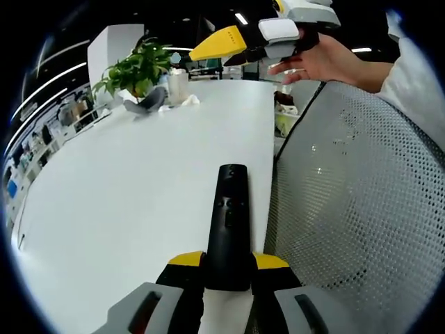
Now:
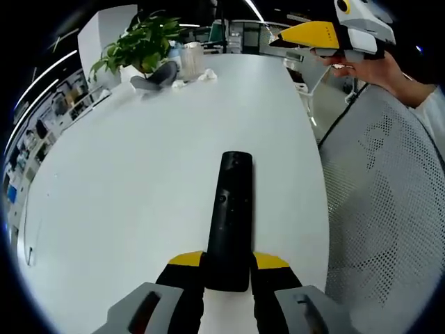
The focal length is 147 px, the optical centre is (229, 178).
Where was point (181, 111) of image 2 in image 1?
[158, 134]
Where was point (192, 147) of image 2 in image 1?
[156, 164]
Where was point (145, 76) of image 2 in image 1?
[138, 100]
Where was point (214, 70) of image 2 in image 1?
[198, 96]
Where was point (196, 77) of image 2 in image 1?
[181, 102]
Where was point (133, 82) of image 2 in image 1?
[126, 105]
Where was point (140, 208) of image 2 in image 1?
[107, 208]
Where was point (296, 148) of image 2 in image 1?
[249, 163]
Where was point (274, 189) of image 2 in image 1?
[213, 200]
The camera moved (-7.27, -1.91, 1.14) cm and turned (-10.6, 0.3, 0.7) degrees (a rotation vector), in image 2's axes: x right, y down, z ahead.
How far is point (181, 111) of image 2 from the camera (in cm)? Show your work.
Match in image 1: (158, 134)
Lens distortion: too large to triangulate
Depth: about 27.4 cm
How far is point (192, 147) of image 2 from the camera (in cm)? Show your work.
Match in image 1: (156, 164)
Lens distortion: too large to triangulate
Depth: about 20.7 cm
